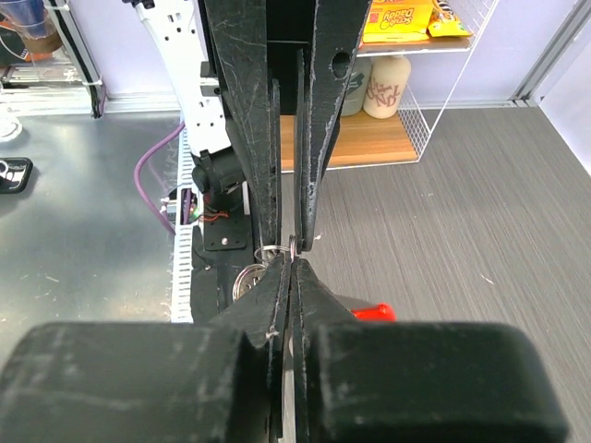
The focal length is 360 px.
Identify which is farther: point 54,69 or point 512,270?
point 54,69

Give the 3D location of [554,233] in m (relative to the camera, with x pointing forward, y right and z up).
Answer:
(0.667, 0.480, -0.024)

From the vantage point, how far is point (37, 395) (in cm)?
3.0

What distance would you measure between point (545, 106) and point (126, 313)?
3.343 ft

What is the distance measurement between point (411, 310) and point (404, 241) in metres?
0.12

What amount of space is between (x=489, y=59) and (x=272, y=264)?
3.019 ft

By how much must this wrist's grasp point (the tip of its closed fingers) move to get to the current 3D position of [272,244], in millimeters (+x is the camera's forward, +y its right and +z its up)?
(12, -8, 8)

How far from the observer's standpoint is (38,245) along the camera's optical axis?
57.4 cm

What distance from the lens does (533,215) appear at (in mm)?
687

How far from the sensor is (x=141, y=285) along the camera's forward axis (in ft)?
1.81

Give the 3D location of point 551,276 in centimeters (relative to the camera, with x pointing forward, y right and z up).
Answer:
(61.6, 43.9, -9.5)

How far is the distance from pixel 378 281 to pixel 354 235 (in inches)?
3.55

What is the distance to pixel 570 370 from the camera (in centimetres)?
53.0

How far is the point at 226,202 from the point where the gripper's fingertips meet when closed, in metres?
0.47

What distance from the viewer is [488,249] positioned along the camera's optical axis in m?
0.64

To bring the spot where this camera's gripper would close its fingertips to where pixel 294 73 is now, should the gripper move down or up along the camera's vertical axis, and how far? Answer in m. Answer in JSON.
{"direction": "up", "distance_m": 0.078}

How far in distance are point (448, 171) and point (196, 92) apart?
51.6 cm

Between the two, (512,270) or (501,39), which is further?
(501,39)

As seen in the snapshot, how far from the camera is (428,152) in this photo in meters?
0.76

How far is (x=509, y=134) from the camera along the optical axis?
0.81 metres

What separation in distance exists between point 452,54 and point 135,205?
2.386 ft

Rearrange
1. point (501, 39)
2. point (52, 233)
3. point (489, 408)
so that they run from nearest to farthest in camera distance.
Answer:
point (489, 408) < point (52, 233) < point (501, 39)

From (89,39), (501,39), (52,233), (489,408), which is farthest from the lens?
(501,39)

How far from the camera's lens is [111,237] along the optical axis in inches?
23.31

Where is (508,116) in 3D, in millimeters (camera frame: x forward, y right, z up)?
(846, 499, 247)

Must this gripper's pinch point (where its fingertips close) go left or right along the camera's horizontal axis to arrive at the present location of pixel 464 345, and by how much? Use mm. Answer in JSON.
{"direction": "right", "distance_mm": 18}

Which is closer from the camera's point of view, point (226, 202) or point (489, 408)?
point (489, 408)
